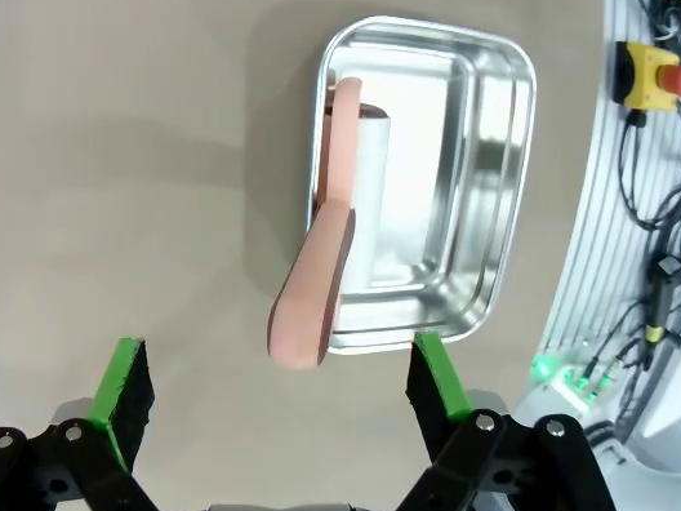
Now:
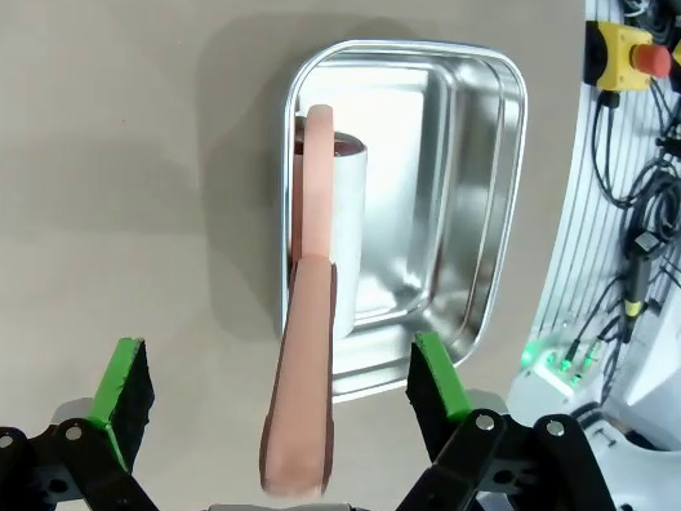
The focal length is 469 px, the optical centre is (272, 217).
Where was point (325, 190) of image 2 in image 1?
[349, 144]
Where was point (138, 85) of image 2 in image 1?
[196, 52]
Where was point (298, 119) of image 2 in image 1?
[330, 88]
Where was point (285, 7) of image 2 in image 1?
out of view
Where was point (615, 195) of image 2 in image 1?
[641, 216]
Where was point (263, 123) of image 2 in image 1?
[302, 94]
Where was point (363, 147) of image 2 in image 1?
[386, 116]
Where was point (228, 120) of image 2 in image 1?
[272, 89]
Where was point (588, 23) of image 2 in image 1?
[618, 44]
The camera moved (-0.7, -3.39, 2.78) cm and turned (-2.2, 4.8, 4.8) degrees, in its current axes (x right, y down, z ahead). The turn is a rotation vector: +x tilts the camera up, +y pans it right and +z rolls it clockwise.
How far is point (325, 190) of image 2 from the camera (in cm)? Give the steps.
Same point in image 1: (349, 144)
Lens distortion: small
With the camera's turn undone = (349, 144) rotated by (2.2, -4.8, -4.8) degrees = (302, 122)
Shift in y = 122 - 190 = -68 px
Pixels from centre = 122 - 217 = -95 px
Depth = (focal length × move down - pixels from centre × move ahead) / shift = (469 × (-3.39) - (-95) × 2.78) / (-68) = (-1589.91 - (-264.1)) / (-68) = -1325.81 / (-68) = 19.5 cm
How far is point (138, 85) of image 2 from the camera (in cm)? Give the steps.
Same point in image 1: (196, 52)
Lens distortion: too large to triangulate
Estimated depth ≈ 21.2 cm
